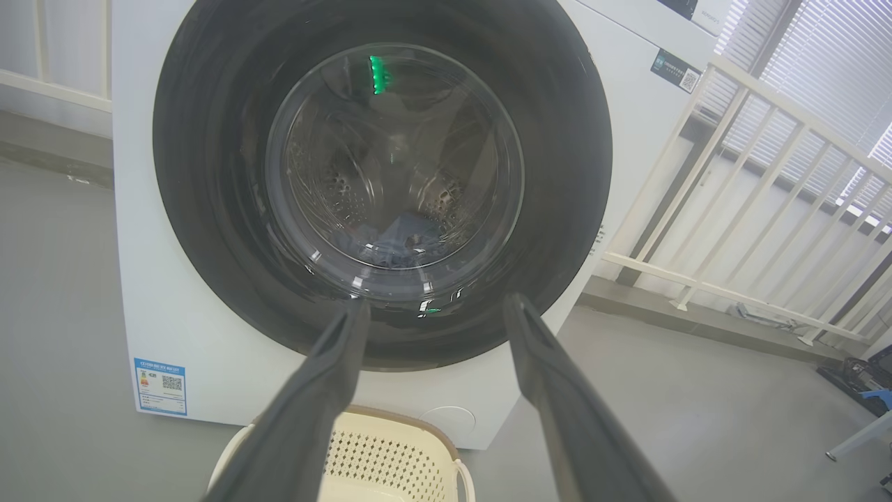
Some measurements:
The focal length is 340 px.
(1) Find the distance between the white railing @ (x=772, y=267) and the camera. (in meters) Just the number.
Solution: 1.819
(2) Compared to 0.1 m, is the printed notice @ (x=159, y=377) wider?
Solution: No.
